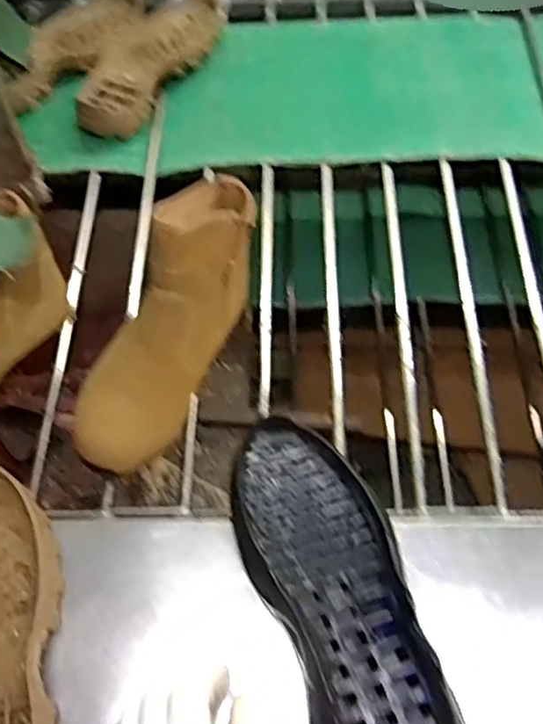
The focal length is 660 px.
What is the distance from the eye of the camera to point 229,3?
995 millimetres

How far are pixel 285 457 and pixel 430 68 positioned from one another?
1.981ft

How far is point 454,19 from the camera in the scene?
0.966 metres

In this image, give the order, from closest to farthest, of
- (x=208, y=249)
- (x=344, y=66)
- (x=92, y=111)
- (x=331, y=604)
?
(x=331, y=604)
(x=208, y=249)
(x=92, y=111)
(x=344, y=66)

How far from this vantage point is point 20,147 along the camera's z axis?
0.700 metres

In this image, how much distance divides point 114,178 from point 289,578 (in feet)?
1.767

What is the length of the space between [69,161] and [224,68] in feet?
0.845

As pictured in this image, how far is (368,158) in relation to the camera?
0.821 meters

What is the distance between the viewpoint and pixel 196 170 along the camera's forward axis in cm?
81.2

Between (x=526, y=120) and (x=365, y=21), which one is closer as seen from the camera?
(x=526, y=120)

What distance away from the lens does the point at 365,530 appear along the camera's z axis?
1.679ft

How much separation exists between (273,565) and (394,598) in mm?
92

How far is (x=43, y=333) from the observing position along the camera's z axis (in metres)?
0.646

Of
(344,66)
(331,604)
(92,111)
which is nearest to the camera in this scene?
(331,604)

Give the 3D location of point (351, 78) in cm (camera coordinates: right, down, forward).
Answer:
(10.2, -36.5, 91.5)

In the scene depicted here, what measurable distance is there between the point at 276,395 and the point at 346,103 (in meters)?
0.446

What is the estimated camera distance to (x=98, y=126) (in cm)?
82.2

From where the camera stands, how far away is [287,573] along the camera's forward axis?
0.491 meters

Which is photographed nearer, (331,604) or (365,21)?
(331,604)

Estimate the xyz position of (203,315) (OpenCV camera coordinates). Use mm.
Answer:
(-61, -40, 593)

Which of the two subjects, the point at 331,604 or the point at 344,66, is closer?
the point at 331,604

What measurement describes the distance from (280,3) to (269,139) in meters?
0.260

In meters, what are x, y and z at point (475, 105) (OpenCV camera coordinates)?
(0.249, -0.311, 0.871)
